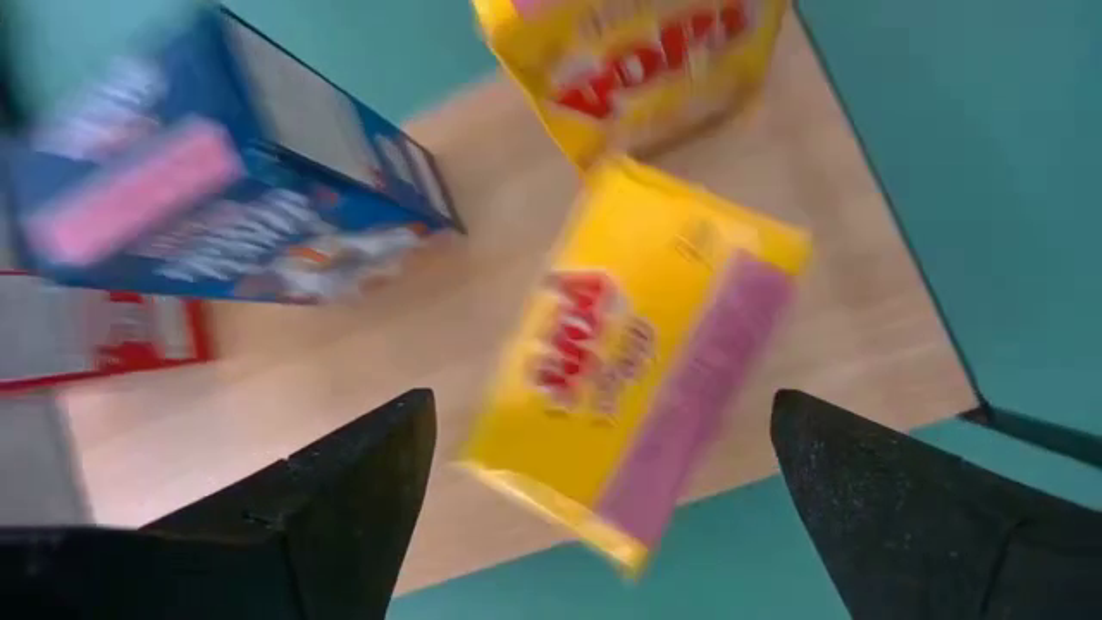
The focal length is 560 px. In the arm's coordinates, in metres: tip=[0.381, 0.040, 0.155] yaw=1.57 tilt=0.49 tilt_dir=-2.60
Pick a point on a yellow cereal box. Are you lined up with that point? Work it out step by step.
Yellow cereal box: at (663, 293)
Spot straight below the gripper: (607, 412)
Gap right in the picture ≈ 0.012 m
Gap up in the picture ≈ 0.022 m
Picture right, in the arm's axes = (cos(yaw), sin(yaw)) = (cos(1.57), sin(1.57)) = (0.001, 1.000)
Picture up, in the arm's axes = (-sin(yaw), cos(yaw)) = (-1.000, 0.001)
Move = gap right × picture right + gap up × picture up = 0.012 × (0.001, 1.000) + 0.022 × (-1.000, 0.001) = (-0.022, 0.012) m
Goal = tip + move = (0.381, 0.040) + (-0.022, 0.012) = (0.359, 0.052) m
Distance to move = √((-0.022)² + 0.012²) = 0.025 m
Lined up (within 0.02 m)? 0.025 ≥ 0.02, so no
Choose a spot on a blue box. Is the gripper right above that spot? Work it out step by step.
Blue box: at (216, 181)
Spot straight below the gripper: (607, 412)
Gap right in the picture ≈ -0.088 m
Gap up in the picture ≈ 0.052 m
Picture right, in the arm's axes = (cos(yaw), sin(yaw)) = (cos(1.57), sin(1.57)) = (0.001, 1.000)
Picture up, in the arm's axes = (-sin(yaw), cos(yaw)) = (-1.000, 0.001)
Move = gap right × picture right + gap up × picture up = -0.088 × (0.001, 1.000) + 0.052 × (-1.000, 0.001) = (-0.052, -0.088) m
Goal = tip + move = (0.381, 0.040) + (-0.052, -0.088) = (0.329, -0.048) m
Distance to move = √((-0.052)² + (-0.088)²) = 0.102 m
Lined up (within 0.02 m)? 0.102 ≥ 0.02, so no
